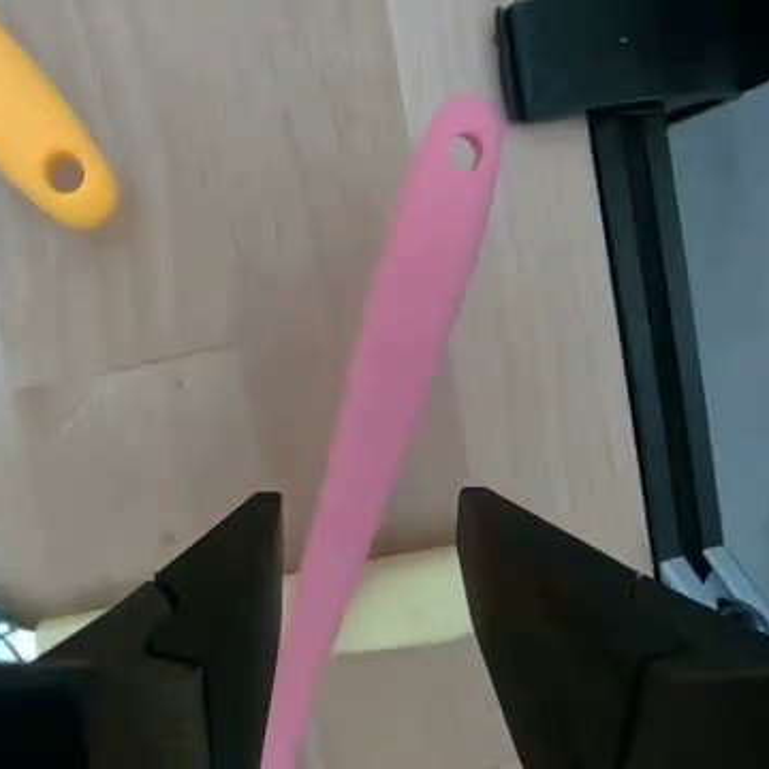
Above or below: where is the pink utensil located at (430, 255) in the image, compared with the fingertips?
Above.
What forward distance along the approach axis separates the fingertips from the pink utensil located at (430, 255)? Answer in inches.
1.2
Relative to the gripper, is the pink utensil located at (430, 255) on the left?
No.
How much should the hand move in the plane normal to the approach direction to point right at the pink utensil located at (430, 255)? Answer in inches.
right by 0.5; up by 1.4
